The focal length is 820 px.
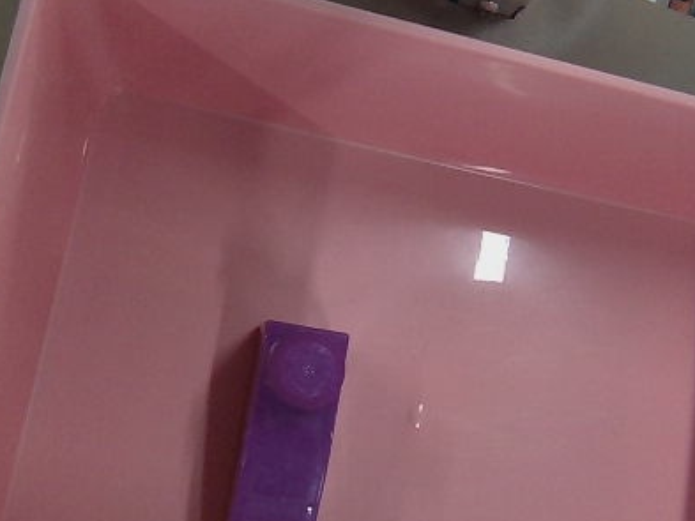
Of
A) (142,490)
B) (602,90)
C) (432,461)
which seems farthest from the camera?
(432,461)

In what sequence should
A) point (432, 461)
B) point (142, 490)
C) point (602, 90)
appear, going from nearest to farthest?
point (602, 90)
point (142, 490)
point (432, 461)

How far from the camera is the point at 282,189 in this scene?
0.348 meters

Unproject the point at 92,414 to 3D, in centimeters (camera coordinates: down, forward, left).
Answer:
(6.0, 32.2, 9.8)

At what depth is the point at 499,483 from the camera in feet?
1.140

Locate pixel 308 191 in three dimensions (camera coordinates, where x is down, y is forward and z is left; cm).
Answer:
(-2.9, 35.0, 1.6)

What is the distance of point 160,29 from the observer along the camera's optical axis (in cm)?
28.6

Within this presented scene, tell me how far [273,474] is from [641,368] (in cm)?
17.6

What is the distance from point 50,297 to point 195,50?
11.0 cm

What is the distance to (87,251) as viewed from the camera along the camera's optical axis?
12.99 inches

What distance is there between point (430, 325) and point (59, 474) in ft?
0.520

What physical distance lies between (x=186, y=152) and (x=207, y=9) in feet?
0.284

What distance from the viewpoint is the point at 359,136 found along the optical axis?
1.150ft

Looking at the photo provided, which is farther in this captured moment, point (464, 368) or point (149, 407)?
point (464, 368)

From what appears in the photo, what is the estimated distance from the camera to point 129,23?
0.935 ft

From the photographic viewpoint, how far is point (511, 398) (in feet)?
1.160

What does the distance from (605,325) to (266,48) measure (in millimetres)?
195

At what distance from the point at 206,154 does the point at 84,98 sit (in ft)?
0.173

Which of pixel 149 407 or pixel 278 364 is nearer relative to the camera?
pixel 278 364

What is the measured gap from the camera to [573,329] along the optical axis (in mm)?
364

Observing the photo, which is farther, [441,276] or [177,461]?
[441,276]

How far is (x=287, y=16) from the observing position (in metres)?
0.264

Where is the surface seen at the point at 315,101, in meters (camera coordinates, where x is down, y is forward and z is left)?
(-0.062, 0.322, 0.012)
